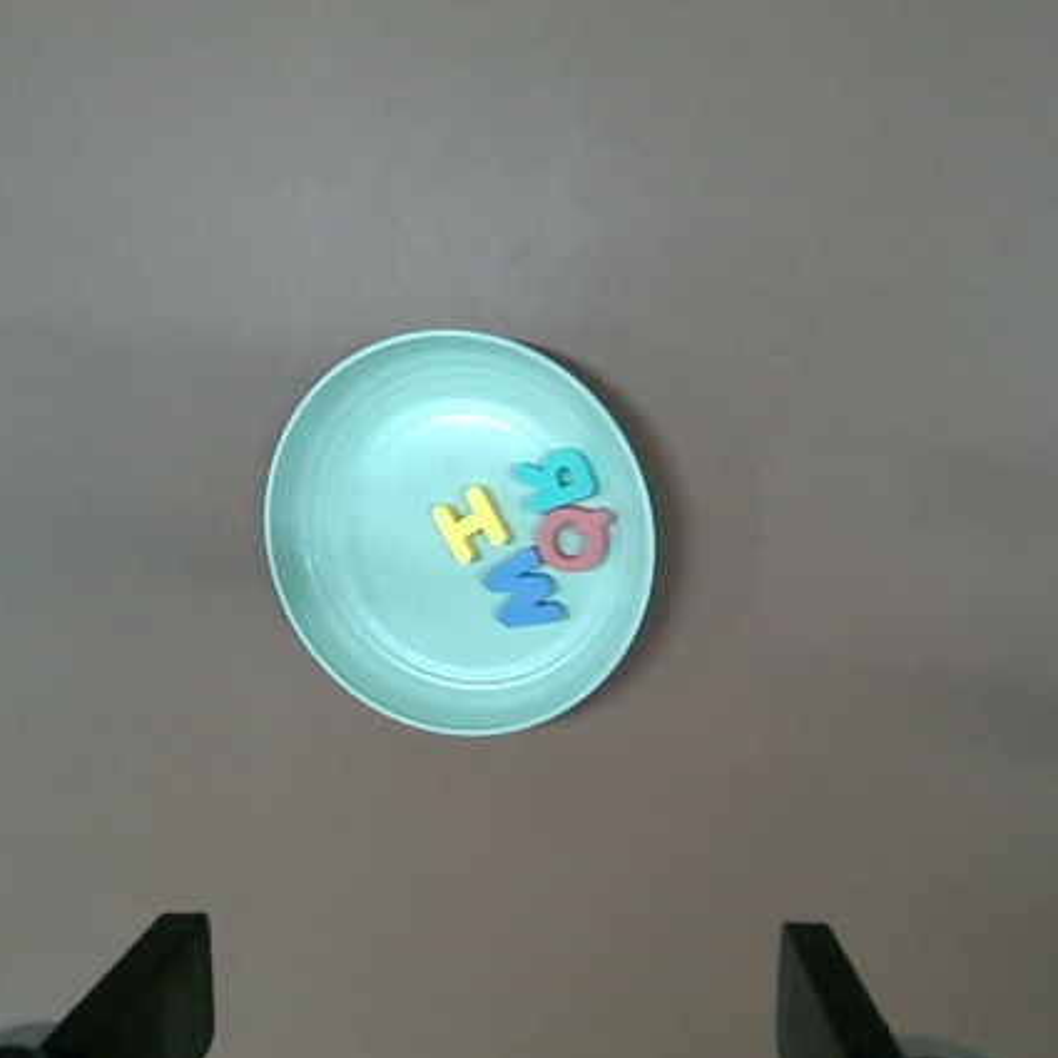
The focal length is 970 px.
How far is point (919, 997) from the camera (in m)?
0.497
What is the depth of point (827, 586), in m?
0.456
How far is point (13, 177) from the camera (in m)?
0.502
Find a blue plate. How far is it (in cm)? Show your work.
Position in the image: (481, 646)
Opposite edges: (459, 332), (459, 733)
Apparent size = 733 - 332 = 401 px
True size ≈ 19.7 cm
Depth = focal length * true size / apparent size = 970 * 19.7 / 401 = 47.7 cm
